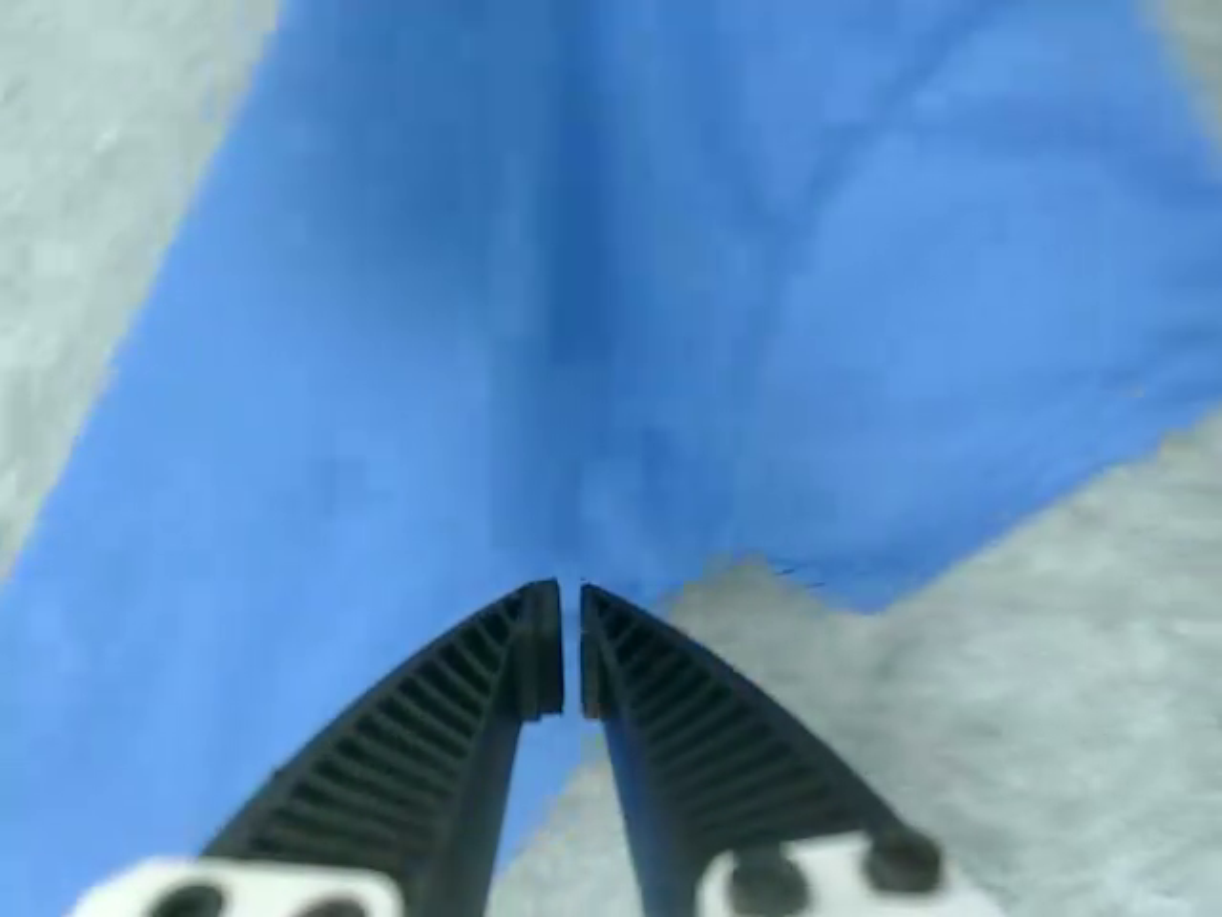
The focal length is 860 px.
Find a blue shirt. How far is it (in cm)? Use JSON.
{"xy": [764, 287], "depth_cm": 19.1}
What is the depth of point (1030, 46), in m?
0.18
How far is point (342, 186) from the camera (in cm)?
19.8
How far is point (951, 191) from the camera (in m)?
0.18
